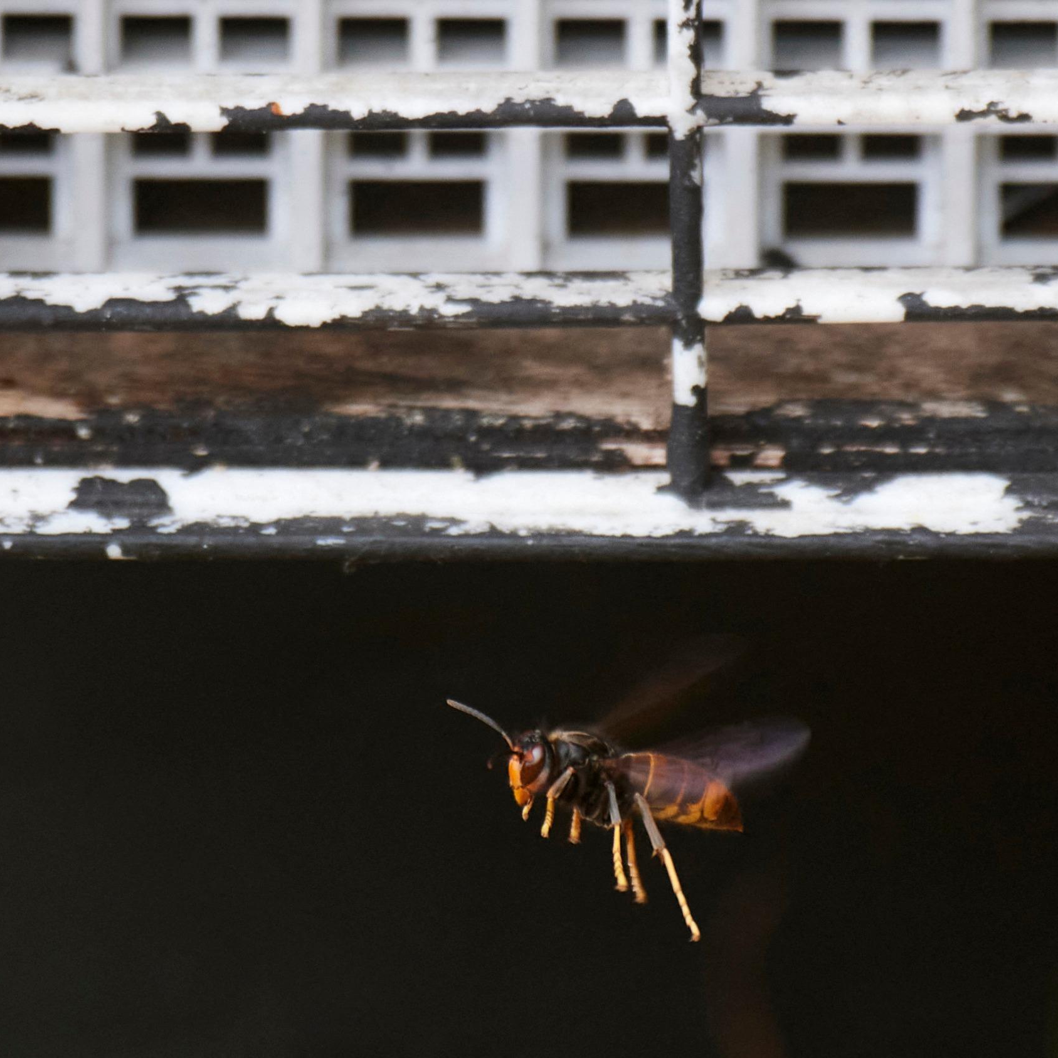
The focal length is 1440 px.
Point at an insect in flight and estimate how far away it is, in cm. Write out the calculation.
Location: (641, 782)
Opposite edges: (510, 782), (788, 759)
Size in the image = √((788 − 510)² + (782 − 759)²) = 279 px
Physical size ≈ 2.7 cm
Distance = focal length × physical size / size in the image = 1440 × 2.7 / 279 = 13.9 cm
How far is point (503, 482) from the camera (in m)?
0.137
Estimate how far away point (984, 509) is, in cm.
13.3
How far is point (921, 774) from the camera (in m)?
0.194
